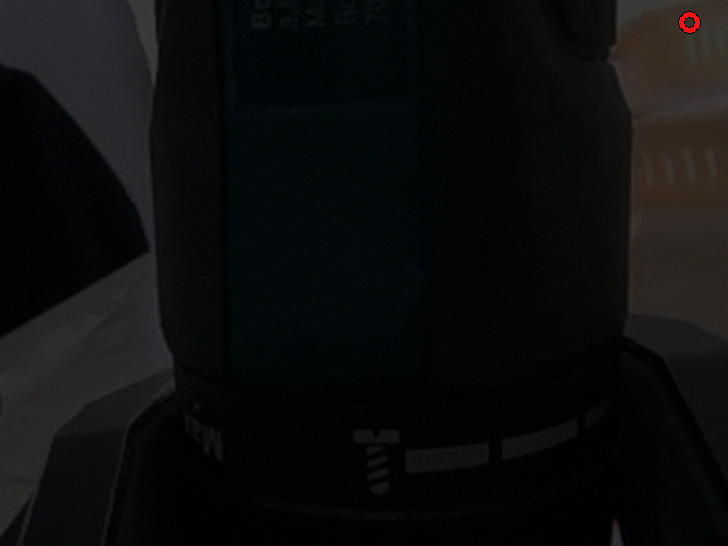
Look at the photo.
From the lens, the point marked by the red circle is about sixty-three centimetres away.
